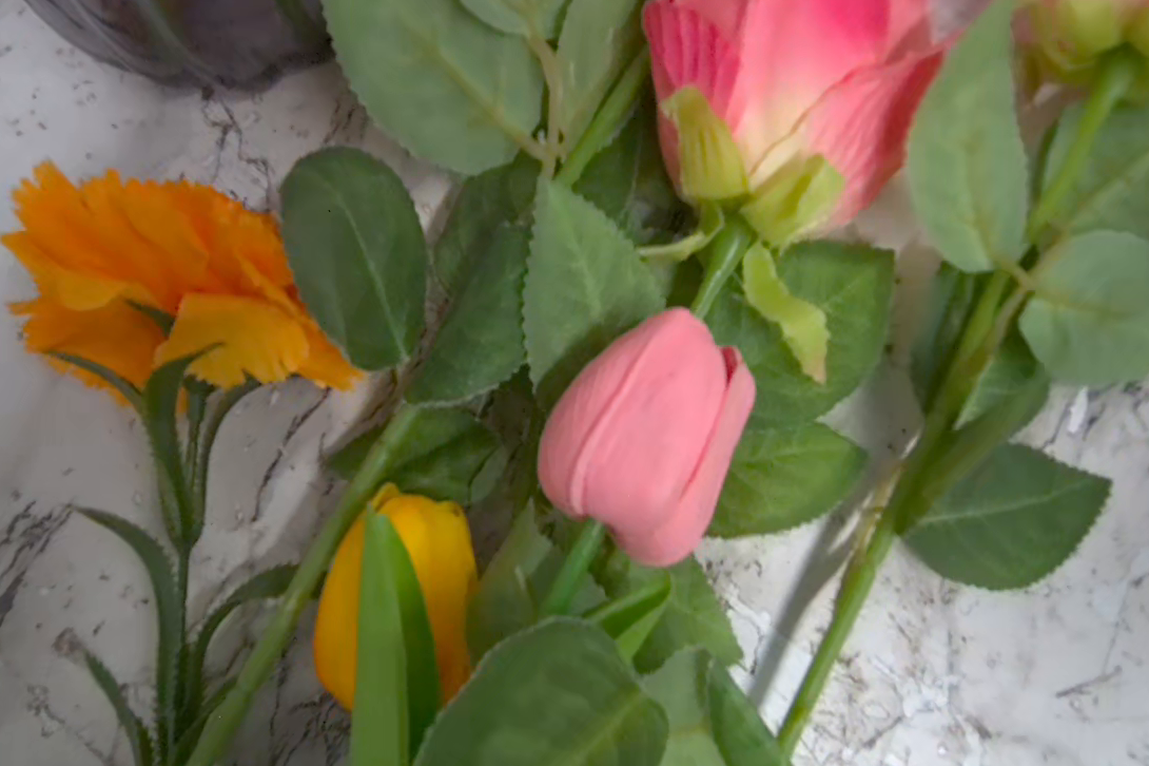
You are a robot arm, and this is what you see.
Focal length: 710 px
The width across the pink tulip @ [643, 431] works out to 0.033 m.
